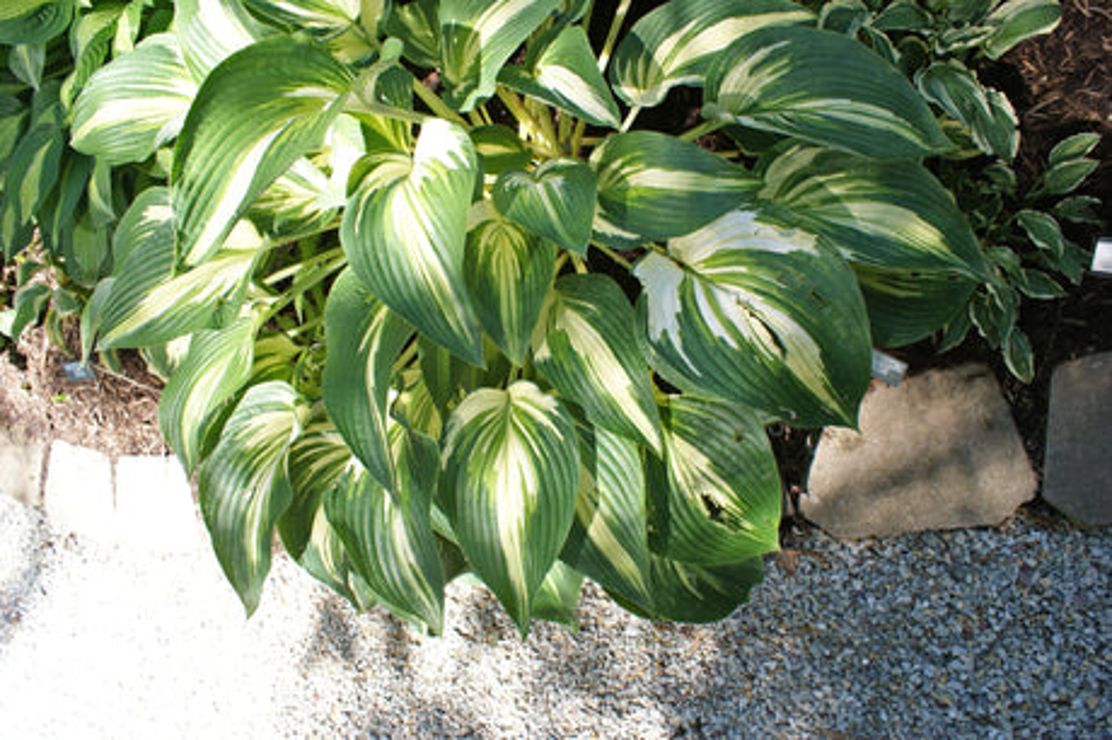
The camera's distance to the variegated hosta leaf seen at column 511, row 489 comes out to 1.19 metres.
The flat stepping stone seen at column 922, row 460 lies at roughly 1.46 metres from the camera.
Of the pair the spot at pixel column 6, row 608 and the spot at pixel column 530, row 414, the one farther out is the spot at pixel column 6, row 608.
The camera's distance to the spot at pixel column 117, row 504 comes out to 1.81 metres.
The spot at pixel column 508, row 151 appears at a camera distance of 1.27 metres.
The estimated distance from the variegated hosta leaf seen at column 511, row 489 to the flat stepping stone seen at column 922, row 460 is 0.52 metres.
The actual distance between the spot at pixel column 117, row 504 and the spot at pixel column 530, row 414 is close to 0.84 metres.
